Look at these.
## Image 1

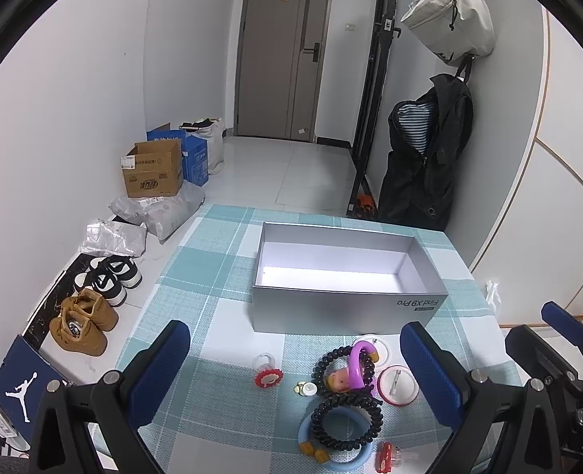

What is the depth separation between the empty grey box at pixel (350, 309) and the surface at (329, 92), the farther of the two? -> That's about 192.2 centimetres.
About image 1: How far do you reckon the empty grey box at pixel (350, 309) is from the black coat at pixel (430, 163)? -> 46.9 centimetres or so.
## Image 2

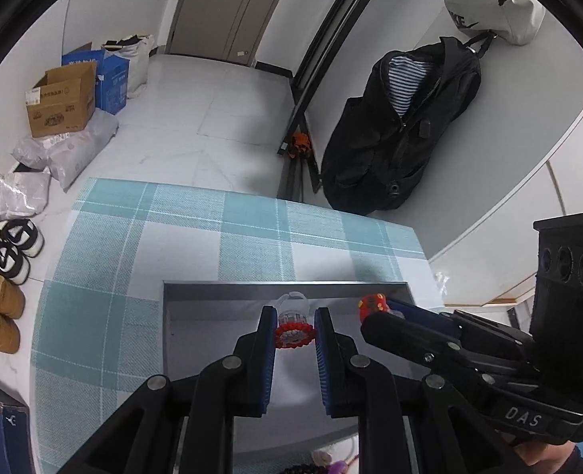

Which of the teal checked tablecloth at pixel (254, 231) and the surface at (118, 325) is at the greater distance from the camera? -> The teal checked tablecloth at pixel (254, 231) is more distant.
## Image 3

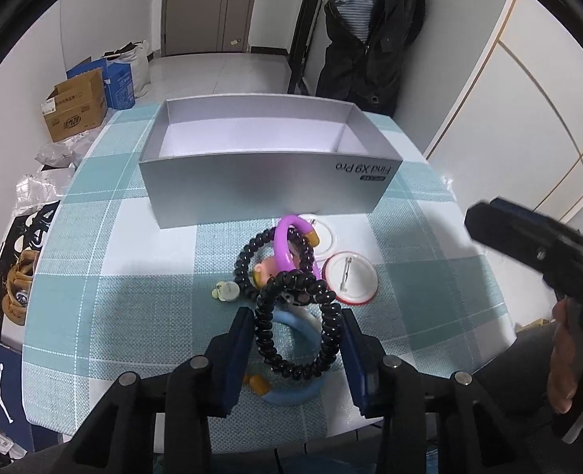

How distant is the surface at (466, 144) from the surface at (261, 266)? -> Best guess: 53.2 centimetres.
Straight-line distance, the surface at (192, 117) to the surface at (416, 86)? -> About 49.3 centimetres apart.
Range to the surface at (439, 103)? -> Around 37.2 centimetres.
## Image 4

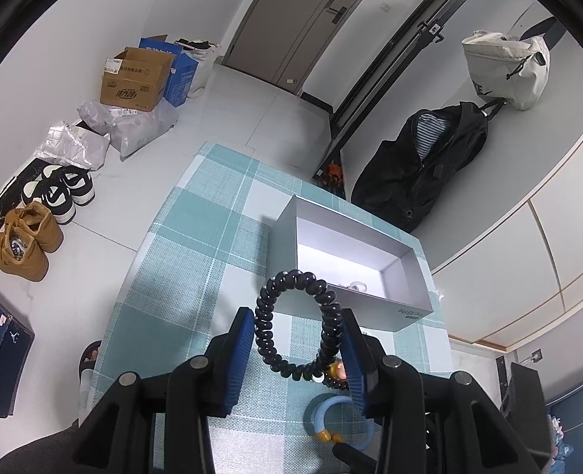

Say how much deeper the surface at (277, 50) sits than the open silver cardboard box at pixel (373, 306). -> 164.7 centimetres more distance.
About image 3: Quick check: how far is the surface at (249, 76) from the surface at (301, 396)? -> The distance is about 181.0 centimetres.
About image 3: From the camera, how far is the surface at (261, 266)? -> Estimated at 14.4 centimetres.
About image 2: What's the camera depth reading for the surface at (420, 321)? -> That's 12.9 centimetres.
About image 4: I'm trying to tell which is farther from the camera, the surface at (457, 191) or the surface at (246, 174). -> The surface at (457, 191) is further away.
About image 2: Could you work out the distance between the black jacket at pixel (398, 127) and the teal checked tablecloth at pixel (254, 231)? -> roughly 34.2 centimetres
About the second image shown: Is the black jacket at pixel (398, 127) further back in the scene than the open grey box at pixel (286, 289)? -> yes
